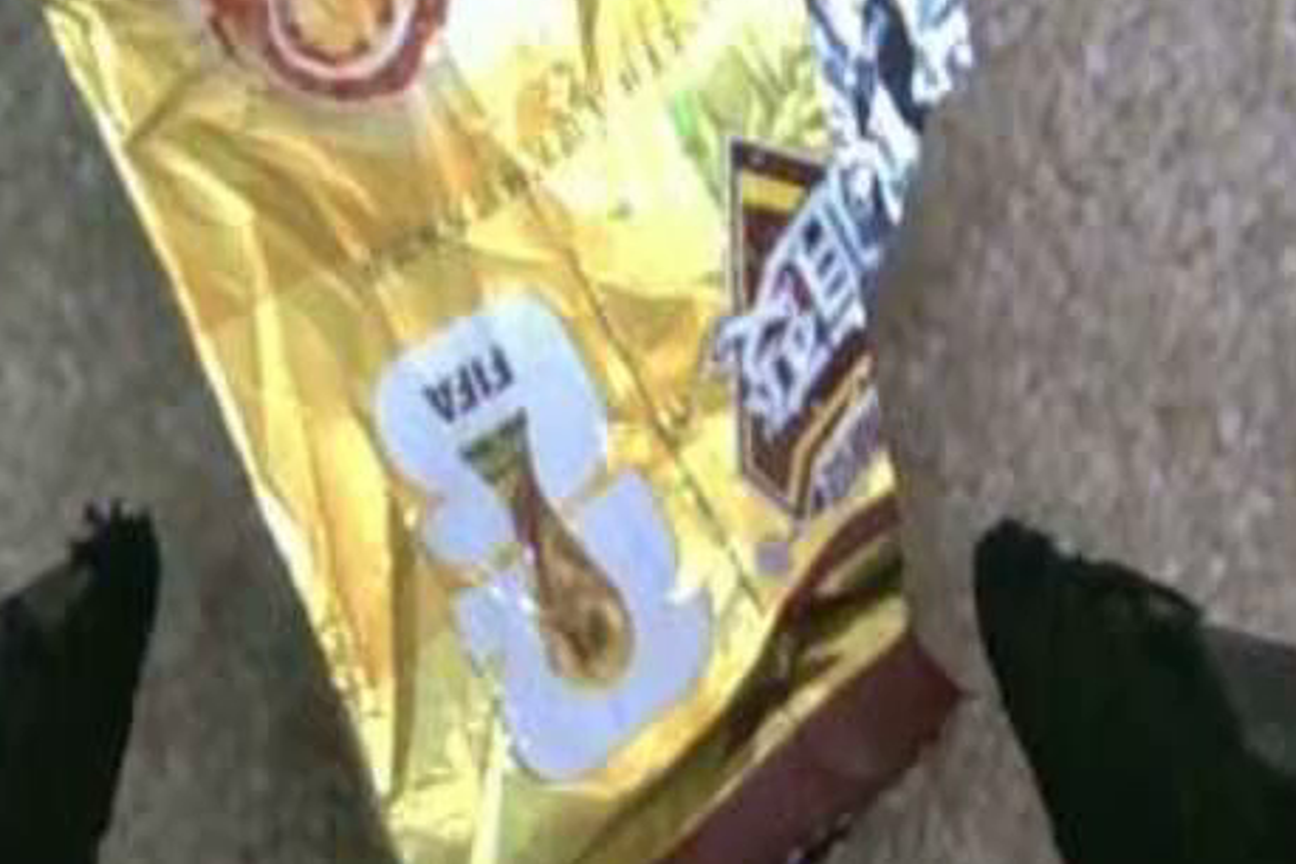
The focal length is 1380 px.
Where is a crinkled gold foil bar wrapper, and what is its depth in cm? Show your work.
Pixel: (504, 303)
Edge pixels: (197, 351), (966, 17)
Span in pixels = sqrt((966 - 197)^2 + (351 - 17)^2) = 838 px
Real span ≈ 7.0 cm
Distance from the camera = focal length * real span / span in pixels = 1380 * 7.0 / 838 = 11.5 cm
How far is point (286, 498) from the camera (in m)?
0.111
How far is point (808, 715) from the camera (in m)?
0.119
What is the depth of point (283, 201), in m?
0.115
